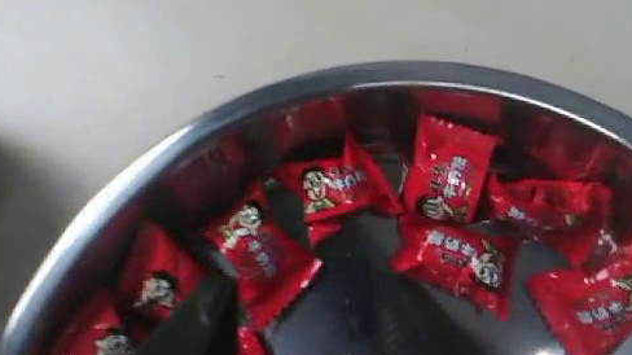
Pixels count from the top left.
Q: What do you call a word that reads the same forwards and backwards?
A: A palindrome
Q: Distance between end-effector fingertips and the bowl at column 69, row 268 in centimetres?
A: 8.7 cm
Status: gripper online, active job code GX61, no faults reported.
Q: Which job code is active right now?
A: GX61
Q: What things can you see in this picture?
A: A shiny metal bowl holding several red wrapped packets with cartoon faces, on a pale surface.
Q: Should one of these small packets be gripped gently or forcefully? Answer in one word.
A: Gently
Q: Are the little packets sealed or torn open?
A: They look sealed.
